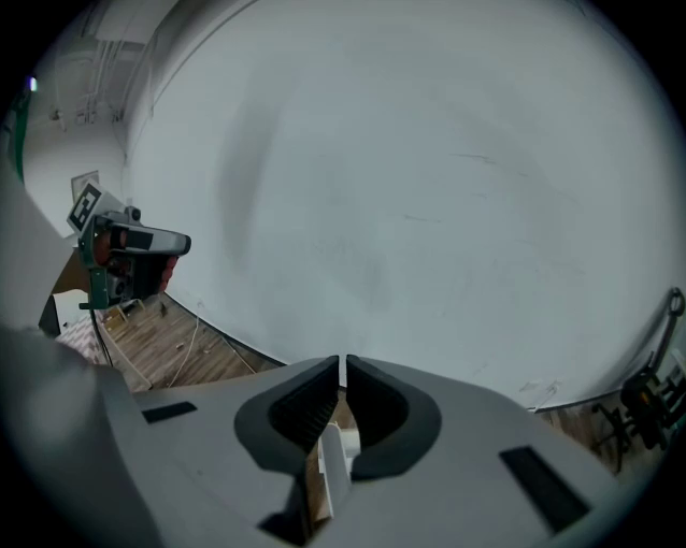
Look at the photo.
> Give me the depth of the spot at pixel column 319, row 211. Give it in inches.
17.5
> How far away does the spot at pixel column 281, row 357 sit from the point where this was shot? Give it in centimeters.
91.4
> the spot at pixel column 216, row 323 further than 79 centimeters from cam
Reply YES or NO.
YES
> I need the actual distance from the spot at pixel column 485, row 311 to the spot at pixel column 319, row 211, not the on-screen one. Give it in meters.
0.573
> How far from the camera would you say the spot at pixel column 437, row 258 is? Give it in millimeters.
387
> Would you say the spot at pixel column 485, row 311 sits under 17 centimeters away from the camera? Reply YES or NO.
NO
